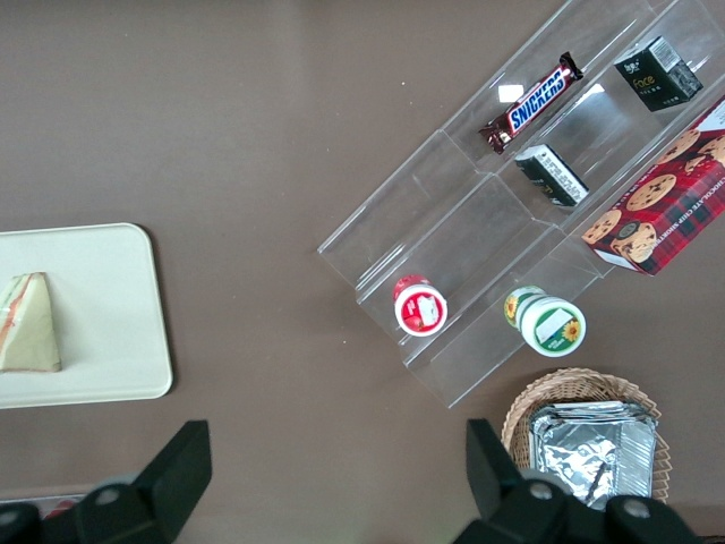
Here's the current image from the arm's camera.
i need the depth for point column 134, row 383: The range from the camera to point column 134, row 383 is 66.0 cm.
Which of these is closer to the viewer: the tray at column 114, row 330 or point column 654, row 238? Comparing the tray at column 114, row 330 with point column 654, row 238, the nearer to the camera is point column 654, row 238.
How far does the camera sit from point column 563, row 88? In camera coordinates, point column 563, row 88 has a depth of 49.4 cm.
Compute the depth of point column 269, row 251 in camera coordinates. The distance from the camera to point column 269, row 251 is 62.1 cm.
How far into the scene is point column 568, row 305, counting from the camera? The distance from the camera to point column 568, row 305 comes out to 37.9 cm.
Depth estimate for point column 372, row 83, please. Seen from the camera, point column 372, row 83 lies at a depth of 57.8 cm.
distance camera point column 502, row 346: Looking through the camera, point column 502, row 346 is about 57.7 cm away.
